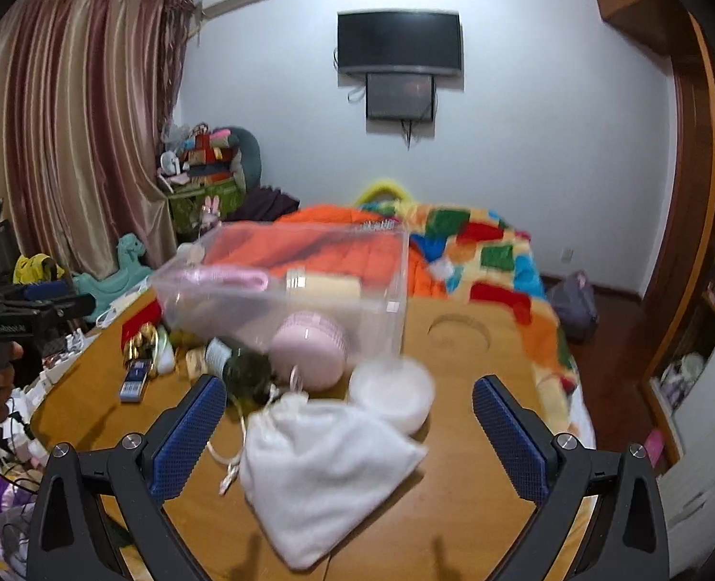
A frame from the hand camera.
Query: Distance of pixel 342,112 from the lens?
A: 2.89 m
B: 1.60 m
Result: B
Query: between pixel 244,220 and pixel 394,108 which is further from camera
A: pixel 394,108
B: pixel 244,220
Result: A
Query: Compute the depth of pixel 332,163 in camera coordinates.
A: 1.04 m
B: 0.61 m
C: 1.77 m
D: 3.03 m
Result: C
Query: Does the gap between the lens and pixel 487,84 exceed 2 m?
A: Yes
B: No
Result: B
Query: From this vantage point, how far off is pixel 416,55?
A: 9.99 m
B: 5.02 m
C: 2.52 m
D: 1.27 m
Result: D
